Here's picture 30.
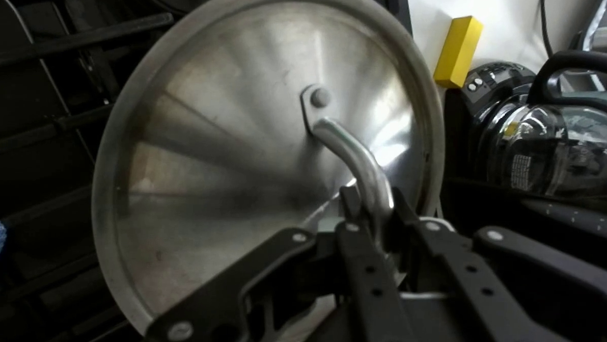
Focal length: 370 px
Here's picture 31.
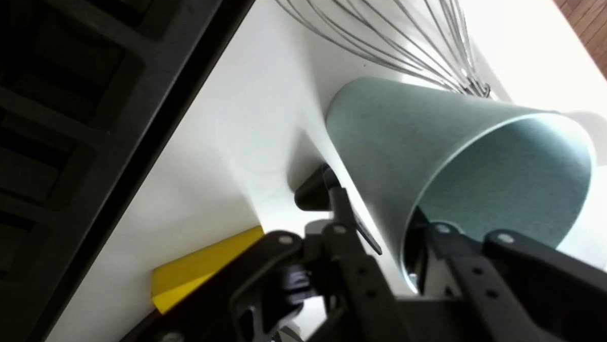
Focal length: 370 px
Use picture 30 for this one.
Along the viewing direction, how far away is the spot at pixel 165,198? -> The distance between the lens and the spot at pixel 165,198 is 6.3 in.
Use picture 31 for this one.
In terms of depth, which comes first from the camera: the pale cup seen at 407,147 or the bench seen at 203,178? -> Out of the pale cup seen at 407,147 and the bench seen at 203,178, closest to the camera is the pale cup.
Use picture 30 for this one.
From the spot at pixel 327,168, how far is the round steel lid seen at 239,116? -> In the real scene, the spot at pixel 327,168 and the round steel lid seen at 239,116 are separated by 1.9 in, point to point.
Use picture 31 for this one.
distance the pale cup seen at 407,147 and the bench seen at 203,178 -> distance from the pale cup seen at 407,147 to the bench seen at 203,178 is roughly 5.6 in
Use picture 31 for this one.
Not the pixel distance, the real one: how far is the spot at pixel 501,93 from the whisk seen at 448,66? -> Between the spot at pixel 501,93 and the whisk seen at 448,66, the distance is 2.4 in.
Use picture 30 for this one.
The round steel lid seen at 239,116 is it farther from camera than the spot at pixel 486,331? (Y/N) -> Y.
